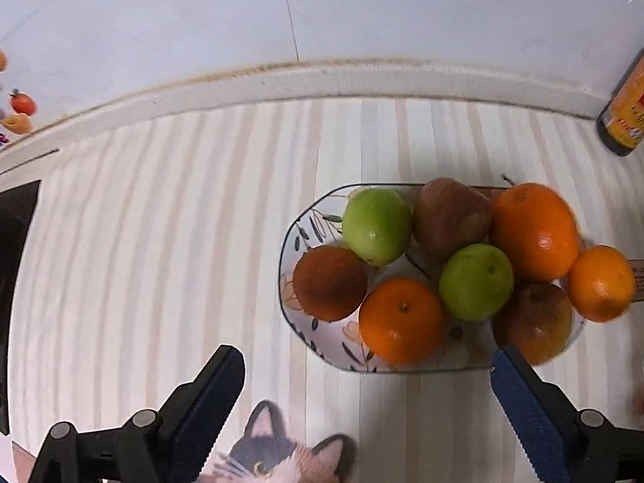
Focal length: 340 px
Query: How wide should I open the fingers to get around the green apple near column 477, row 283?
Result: 5.3cm
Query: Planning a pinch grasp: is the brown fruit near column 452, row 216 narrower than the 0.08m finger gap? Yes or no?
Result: yes
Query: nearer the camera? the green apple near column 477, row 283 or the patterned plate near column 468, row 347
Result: the green apple
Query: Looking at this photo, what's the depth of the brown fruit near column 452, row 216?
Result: 22.9cm
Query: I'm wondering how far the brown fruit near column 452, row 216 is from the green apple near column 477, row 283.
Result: 5.1cm
